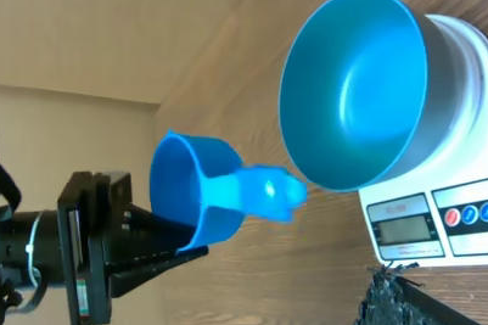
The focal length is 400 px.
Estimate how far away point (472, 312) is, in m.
0.318
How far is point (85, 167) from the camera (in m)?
0.988
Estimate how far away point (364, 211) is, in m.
0.400
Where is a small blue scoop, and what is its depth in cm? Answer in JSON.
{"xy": [209, 191], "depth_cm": 24.1}
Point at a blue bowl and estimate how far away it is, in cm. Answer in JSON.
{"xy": [369, 89], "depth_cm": 38.0}
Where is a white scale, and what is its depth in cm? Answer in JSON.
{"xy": [461, 213], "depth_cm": 31.2}
